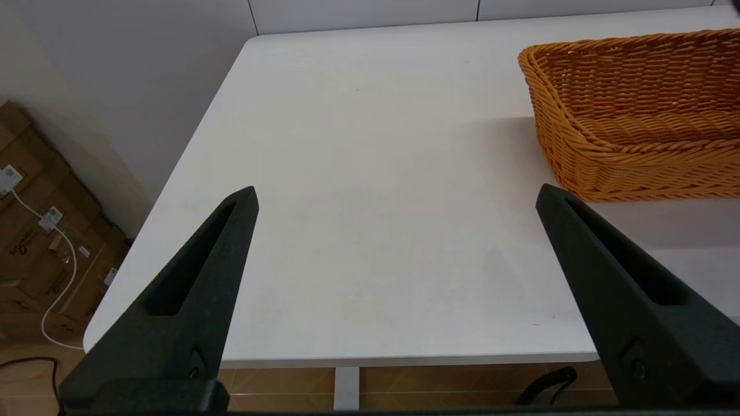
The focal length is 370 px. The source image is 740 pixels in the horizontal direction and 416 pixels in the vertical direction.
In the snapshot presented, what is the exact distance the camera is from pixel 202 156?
1.470 ft

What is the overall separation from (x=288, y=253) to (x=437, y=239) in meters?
0.14

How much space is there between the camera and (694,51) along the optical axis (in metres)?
0.40

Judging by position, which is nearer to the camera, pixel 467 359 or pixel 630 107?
pixel 467 359

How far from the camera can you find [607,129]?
426mm

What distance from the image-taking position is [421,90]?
53.2cm

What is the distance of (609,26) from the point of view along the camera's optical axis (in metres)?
0.66

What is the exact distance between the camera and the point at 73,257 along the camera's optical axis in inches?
41.98

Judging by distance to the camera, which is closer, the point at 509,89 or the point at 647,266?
the point at 647,266

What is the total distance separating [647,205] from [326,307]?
0.32 m

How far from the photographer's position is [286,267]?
334mm

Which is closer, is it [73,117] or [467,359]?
[467,359]

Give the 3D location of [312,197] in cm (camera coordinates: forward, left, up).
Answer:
(39.3, 6.6, 1.6)

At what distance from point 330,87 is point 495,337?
0.42 meters

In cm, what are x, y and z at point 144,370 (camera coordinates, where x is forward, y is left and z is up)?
(6.1, 3.8, -2.6)

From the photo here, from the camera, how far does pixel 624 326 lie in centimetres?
7.8

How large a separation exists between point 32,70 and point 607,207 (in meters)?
1.10

